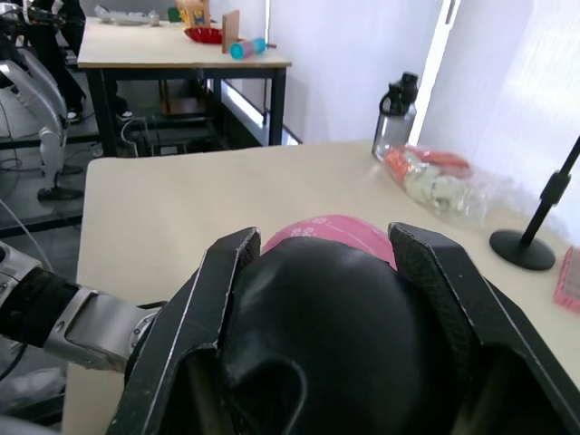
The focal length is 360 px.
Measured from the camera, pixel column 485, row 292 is 0.06 metres away.
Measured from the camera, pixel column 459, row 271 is 0.07 metres away.
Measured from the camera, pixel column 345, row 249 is 0.07 metres away.
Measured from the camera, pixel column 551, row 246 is 0.63 metres away.
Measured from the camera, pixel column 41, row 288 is 0.29 metres away.
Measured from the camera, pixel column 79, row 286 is 0.31 metres away.
